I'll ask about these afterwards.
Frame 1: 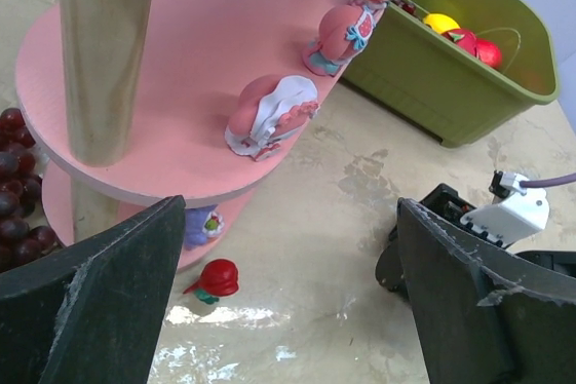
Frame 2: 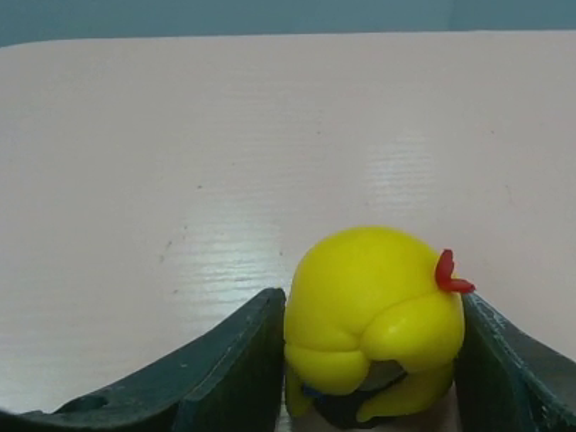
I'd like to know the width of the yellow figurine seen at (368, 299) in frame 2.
Best guess: 3.4 cm.
